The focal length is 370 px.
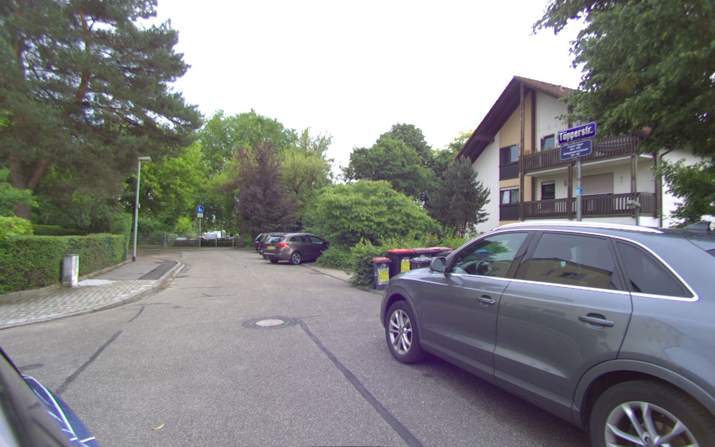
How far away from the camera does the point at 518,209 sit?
24.7m

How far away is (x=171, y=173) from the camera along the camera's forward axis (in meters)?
27.0

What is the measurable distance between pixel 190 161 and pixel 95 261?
58.8 feet

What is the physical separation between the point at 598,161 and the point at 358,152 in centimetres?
2090

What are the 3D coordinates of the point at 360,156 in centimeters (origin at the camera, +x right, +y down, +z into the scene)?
(85, -616, 3598)

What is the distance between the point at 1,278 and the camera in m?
7.28

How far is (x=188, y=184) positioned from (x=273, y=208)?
6785 millimetres

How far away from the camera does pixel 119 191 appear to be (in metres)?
17.1

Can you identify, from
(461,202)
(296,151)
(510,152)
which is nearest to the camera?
(461,202)

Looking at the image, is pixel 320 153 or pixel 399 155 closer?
pixel 399 155

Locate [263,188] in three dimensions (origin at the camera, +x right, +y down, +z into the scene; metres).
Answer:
(-7.33, -2.74, 30.79)

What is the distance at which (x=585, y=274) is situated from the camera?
10.1 ft

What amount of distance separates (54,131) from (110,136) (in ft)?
19.9

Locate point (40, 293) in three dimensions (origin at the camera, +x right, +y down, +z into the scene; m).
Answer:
(-6.84, 1.52, 8.17)

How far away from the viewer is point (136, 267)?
14.7 m

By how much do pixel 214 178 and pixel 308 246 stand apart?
30.1m

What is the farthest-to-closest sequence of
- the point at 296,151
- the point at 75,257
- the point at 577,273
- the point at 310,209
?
1. the point at 296,151
2. the point at 310,209
3. the point at 75,257
4. the point at 577,273

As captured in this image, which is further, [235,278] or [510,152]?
[510,152]

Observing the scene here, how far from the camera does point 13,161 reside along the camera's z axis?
15.5 metres

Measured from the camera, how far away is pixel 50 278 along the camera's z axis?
334 inches

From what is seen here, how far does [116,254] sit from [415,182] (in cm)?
2995

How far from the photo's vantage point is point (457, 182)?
66.7 feet
